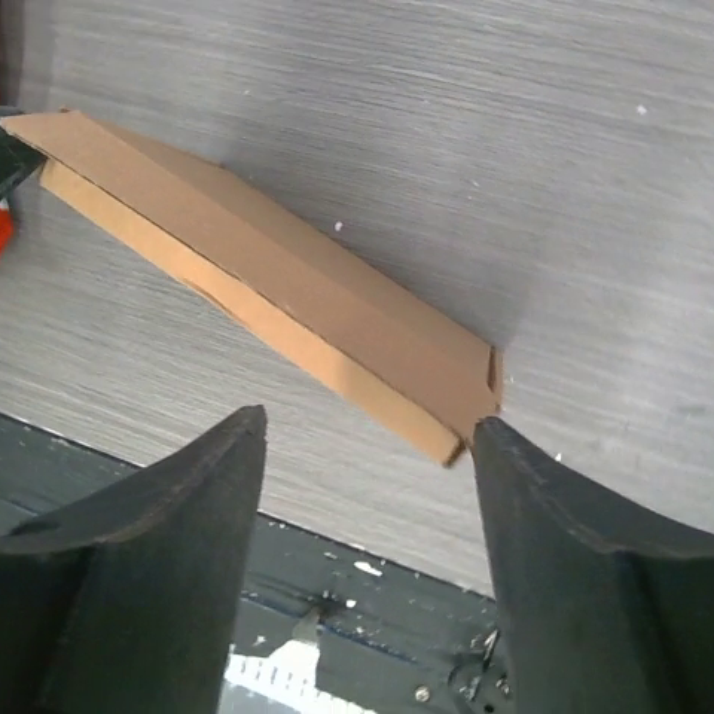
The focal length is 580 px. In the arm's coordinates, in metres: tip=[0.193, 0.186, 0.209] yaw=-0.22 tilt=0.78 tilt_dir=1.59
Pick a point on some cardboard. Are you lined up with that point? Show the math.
Cardboard: at (325, 308)
Where the gripper would land, going straight down: (406, 390)
Offset right in the picture ≈ -0.033 m
Offset up in the picture ≈ 0.028 m
Picture right, in the arm's axes = (cos(yaw), sin(yaw)) = (cos(-0.22), sin(-0.22)) = (0.976, -0.218)
Picture up, in the arm's axes = (-sin(yaw), cos(yaw)) = (0.218, 0.976)
Move = offset right × picture right + offset up × picture up = -0.033 × (0.976, -0.218) + 0.028 × (0.218, 0.976) = (-0.026, 0.035) m
Target = tip + move = (0.193, 0.186) + (-0.026, 0.035) = (0.167, 0.221) m
Distance to move = √((-0.026)² + 0.035²) = 0.044 m
Lined up (within 0.02 m)? 0.044 ≥ 0.02, so no
